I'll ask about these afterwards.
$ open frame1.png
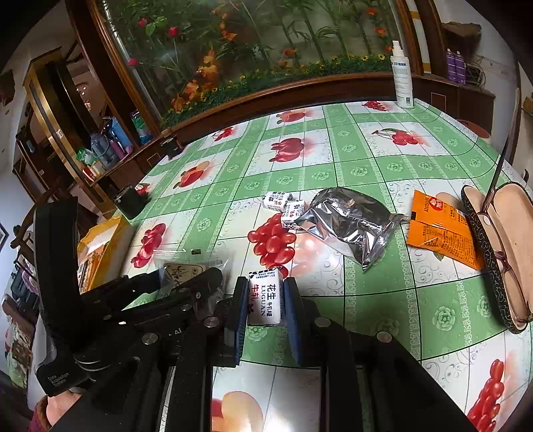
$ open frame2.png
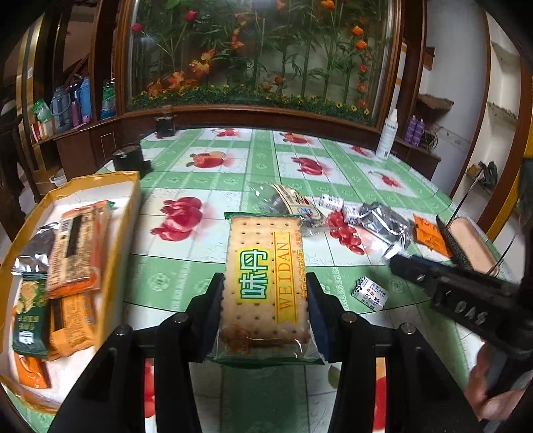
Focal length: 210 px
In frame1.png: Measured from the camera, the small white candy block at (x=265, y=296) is 4.3 inches away.
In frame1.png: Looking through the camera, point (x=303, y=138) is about 13.8 inches away.
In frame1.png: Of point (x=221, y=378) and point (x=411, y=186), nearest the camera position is point (x=221, y=378).
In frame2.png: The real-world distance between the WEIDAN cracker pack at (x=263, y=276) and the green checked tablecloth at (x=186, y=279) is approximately 4.0 inches.
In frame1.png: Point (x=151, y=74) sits 37.2 inches from the camera.
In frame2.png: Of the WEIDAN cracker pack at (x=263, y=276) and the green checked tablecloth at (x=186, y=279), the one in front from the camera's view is the WEIDAN cracker pack.
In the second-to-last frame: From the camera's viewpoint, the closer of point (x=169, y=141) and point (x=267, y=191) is point (x=267, y=191).
